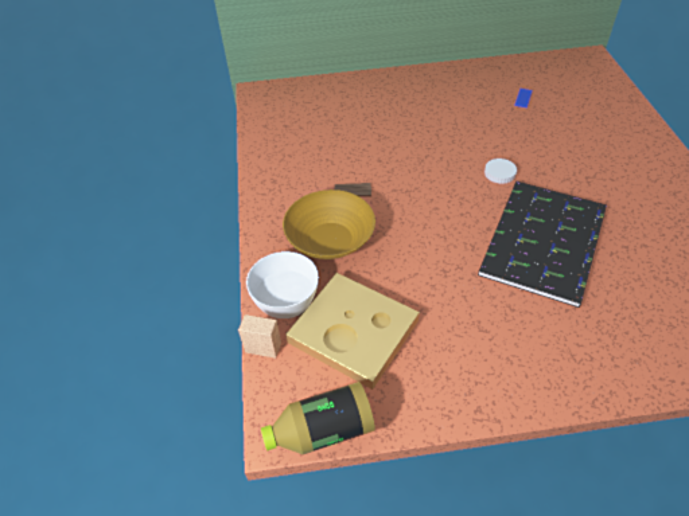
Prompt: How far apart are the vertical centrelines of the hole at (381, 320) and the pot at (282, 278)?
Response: around 6.4 in

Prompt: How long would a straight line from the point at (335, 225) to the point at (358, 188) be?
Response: around 3.9 in

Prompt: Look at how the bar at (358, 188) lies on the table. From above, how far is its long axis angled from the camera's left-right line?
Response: around 1 deg

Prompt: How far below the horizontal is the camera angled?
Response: around 49 deg

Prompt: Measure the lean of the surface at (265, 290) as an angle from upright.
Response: around 89 deg

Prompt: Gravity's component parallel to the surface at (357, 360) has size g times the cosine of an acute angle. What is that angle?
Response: around 90 deg

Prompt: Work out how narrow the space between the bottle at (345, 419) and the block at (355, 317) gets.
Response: around 0.8 in

